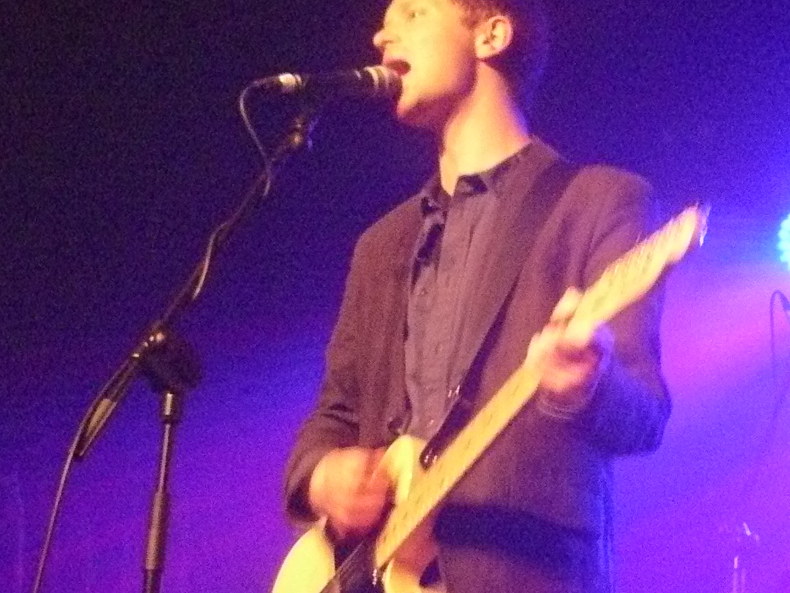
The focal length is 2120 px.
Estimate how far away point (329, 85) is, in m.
2.869
